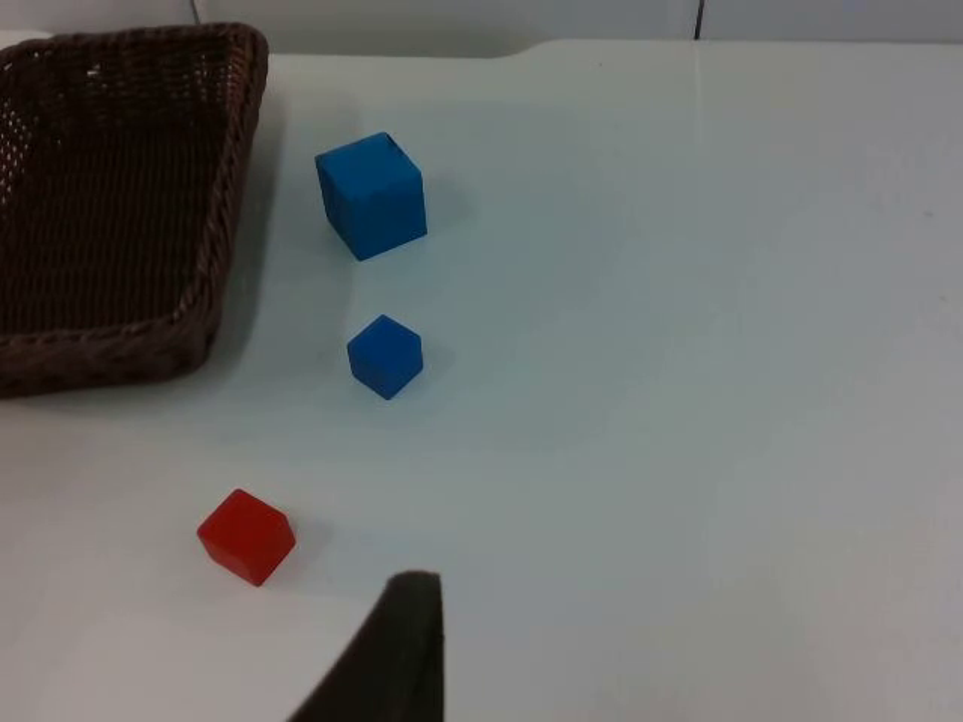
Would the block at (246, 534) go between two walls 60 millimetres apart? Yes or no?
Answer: yes
